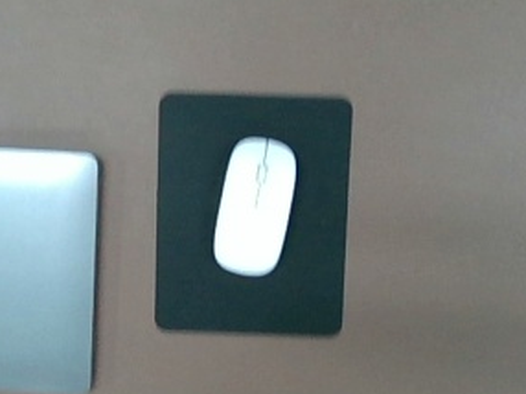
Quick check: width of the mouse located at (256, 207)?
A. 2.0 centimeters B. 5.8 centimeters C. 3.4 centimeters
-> B
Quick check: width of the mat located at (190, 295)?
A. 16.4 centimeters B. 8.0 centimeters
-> A
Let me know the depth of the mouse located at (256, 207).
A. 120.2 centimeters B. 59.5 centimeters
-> B
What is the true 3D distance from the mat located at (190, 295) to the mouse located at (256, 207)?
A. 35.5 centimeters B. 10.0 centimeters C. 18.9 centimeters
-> B
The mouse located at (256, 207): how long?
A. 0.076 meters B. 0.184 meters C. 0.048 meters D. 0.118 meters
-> D
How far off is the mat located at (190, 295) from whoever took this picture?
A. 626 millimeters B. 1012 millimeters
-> A
